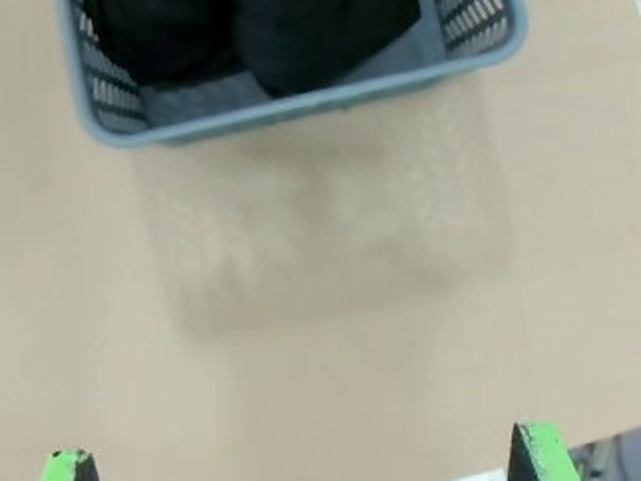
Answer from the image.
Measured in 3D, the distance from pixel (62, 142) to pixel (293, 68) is 18.6 cm.
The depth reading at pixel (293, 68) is 35.3 cm.
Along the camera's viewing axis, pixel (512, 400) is 47.4 cm out.
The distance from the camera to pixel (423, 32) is 45.9 cm.
